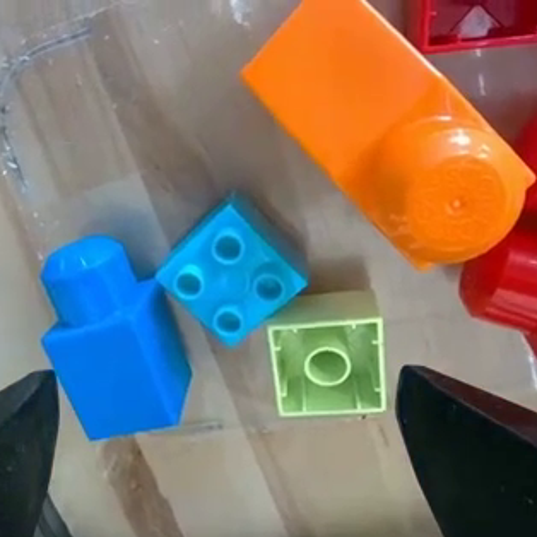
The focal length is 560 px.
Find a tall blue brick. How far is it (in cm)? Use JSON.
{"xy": [110, 353], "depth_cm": 16.6}
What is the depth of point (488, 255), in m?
0.142
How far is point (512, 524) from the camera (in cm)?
7.6
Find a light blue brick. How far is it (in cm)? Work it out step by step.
Location: (230, 271)
Edge pixels: (192, 230), (274, 313)
Span in the image = sqrt((274 - 192)^2 + (313 - 230)^2) = 117 px
Actual span: about 3.3 cm
Distance from the camera = focal length * actual span / span in the image = 560 * 3.3 / 117 = 15.8 cm
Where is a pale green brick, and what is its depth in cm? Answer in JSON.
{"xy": [325, 366], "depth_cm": 16.7}
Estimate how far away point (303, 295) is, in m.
0.183
